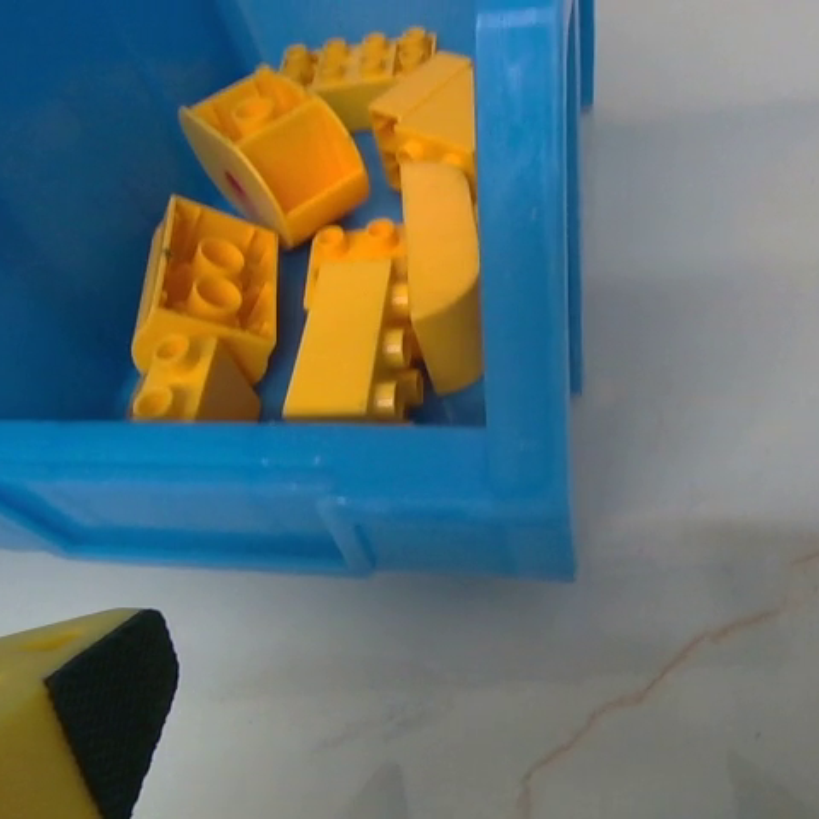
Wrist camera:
Prompt: does the gripper need to shift left to line up with the orange-yellow lego at pixel (270,140)
Write 1 for yes and 0 for no.
Response: 1

Prompt: Robot self-check: advance 30 centimetres in gripper direction; still short of the orange-yellow lego at pixel (270,140)? Write 1 for yes and 0 for no.
Response: 0

Prompt: Homework: given the wrist camera view, must the robot's hand move up or down to point directly at the orange-yellow lego at pixel (270,140)?
Response: up

